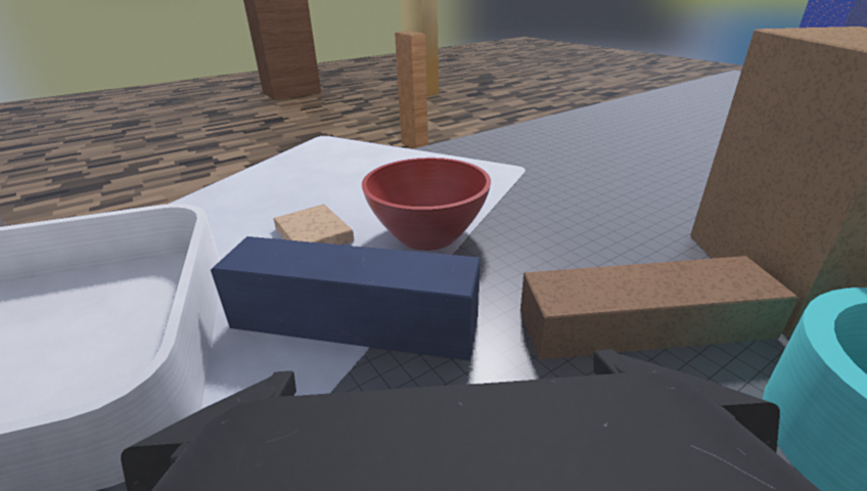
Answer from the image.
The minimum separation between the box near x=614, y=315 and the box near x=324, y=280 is 26 mm.
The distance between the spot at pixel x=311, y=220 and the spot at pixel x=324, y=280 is 135 mm.
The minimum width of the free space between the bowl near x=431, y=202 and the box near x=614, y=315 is 64 mm.
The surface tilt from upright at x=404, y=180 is 23°.
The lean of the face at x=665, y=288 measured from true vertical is 90°.
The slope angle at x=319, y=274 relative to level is 1°.
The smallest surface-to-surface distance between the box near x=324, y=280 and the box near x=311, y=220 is 40 mm.
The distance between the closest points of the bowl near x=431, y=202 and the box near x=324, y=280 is 44 mm.
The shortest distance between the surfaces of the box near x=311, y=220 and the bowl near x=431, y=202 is 22 mm.
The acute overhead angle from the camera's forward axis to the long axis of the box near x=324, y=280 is 77°.
